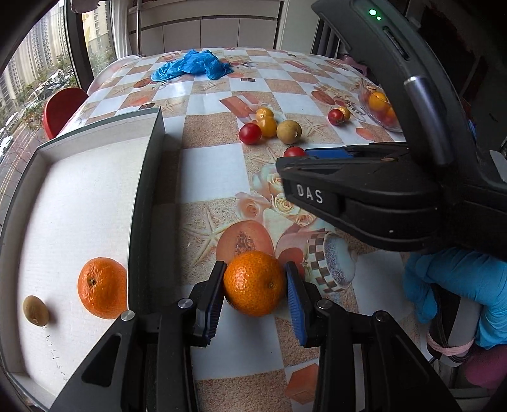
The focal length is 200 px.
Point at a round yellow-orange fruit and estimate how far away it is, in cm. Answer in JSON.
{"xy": [254, 278], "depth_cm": 9.4}
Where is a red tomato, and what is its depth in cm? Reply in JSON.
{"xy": [250, 133], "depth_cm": 17.8}
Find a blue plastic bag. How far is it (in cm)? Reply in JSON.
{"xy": [194, 63], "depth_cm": 27.0}
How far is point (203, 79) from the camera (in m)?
0.28
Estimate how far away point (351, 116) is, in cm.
26.0
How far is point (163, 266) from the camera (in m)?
0.12
